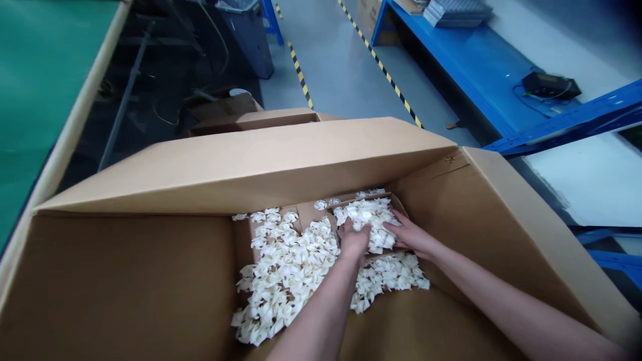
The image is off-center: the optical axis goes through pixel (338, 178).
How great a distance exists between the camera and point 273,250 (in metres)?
0.45

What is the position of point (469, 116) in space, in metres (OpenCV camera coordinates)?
(1.107, -0.690, 1.338)

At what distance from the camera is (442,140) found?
26.4 cm

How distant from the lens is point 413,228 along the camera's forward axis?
1.027 feet

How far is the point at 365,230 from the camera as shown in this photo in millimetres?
329

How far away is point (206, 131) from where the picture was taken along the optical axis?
0.66 meters

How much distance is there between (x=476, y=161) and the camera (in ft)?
0.80

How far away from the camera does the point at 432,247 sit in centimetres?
26.7

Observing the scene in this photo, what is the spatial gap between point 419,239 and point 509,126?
1.01 m

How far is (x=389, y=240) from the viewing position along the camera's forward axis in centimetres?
36.6

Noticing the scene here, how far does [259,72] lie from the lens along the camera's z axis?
121.6 cm

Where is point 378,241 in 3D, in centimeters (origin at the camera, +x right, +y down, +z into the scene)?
(9.1, 19.3, 36.3)

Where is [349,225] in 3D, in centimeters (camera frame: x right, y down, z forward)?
(2.4, 14.7, 36.6)
